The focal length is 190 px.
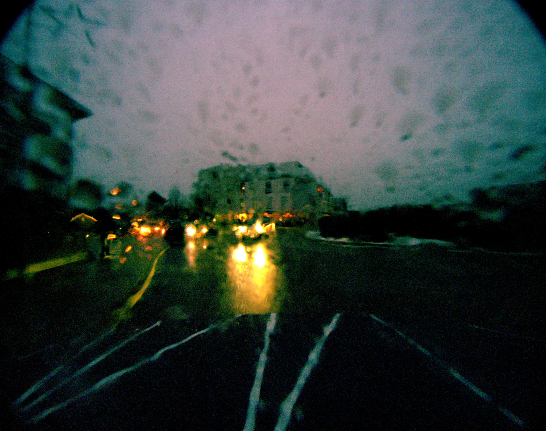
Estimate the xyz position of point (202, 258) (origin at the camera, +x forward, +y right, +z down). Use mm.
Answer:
(8157, -3028, 1734)

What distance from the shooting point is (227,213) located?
41.2 meters

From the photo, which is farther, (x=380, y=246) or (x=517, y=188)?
(x=517, y=188)

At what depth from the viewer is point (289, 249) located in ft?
32.3

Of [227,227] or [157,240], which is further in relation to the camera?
[227,227]

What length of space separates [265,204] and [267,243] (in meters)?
25.9

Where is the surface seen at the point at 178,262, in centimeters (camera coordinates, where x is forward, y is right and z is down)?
(754, -378, 175)

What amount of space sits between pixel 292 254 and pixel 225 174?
1459 inches

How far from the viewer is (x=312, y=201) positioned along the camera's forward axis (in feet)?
114

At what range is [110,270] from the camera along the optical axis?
5739 mm

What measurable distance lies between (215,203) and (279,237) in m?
24.9

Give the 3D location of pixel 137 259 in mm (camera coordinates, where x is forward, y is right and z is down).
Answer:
(7482, -5348, 1617)

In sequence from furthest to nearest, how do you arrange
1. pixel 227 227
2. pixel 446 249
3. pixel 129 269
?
1. pixel 227 227
2. pixel 446 249
3. pixel 129 269

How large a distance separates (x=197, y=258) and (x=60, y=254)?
3.98 m

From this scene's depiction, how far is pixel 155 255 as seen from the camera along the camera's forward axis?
8266mm

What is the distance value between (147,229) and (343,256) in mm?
18978

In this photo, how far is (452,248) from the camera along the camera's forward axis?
25.2 ft

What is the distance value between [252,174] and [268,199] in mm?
6308

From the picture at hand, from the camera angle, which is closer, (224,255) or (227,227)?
(224,255)

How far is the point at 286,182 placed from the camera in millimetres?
36403

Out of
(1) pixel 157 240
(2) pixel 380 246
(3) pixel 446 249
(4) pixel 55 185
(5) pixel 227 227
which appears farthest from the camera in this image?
(5) pixel 227 227

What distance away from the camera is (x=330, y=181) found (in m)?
57.1

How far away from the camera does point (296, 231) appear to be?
2211cm
